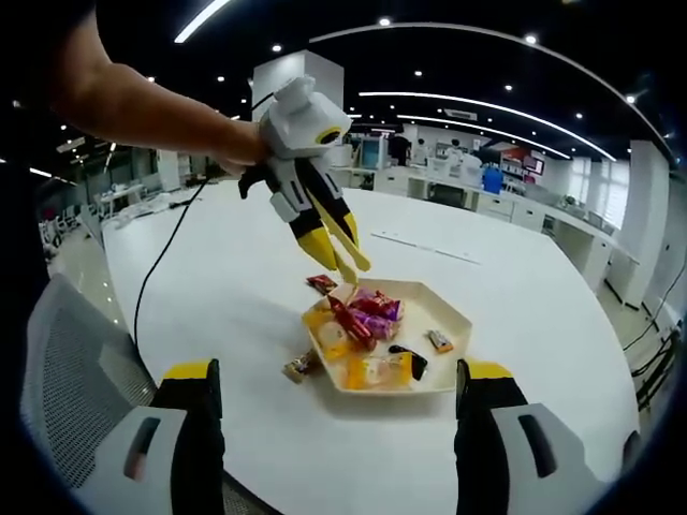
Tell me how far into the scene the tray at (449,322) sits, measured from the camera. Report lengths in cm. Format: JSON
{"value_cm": 28.5}

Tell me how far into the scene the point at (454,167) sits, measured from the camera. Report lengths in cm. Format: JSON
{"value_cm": 205.3}

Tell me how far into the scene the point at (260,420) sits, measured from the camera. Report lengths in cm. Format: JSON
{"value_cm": 17.1}

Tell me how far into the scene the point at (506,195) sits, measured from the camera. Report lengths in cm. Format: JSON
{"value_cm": 191.9}

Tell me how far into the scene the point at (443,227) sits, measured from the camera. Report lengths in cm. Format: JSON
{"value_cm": 70.6}

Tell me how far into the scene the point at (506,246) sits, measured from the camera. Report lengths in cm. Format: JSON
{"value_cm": 59.5}

